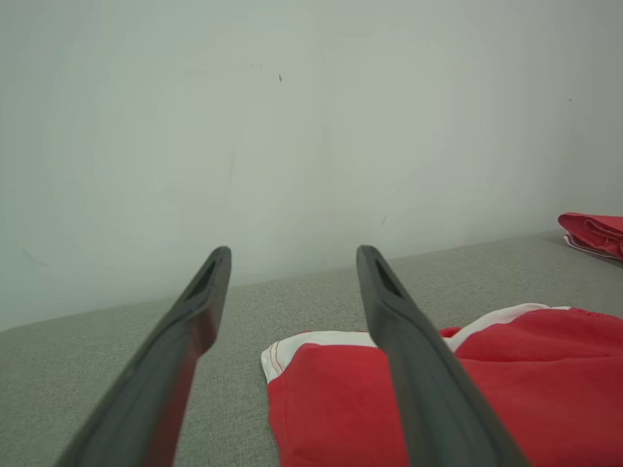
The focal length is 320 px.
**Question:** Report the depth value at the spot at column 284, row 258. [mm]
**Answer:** I'd estimate 544 mm.

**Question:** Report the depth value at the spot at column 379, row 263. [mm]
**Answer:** I'd estimate 98 mm.

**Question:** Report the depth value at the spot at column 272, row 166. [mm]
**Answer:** I'd estimate 479 mm.

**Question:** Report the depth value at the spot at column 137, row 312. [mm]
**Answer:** I'd estimate 334 mm.

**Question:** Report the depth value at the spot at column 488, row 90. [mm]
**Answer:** I'd estimate 542 mm.

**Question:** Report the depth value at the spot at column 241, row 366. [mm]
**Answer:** I'd estimate 253 mm.

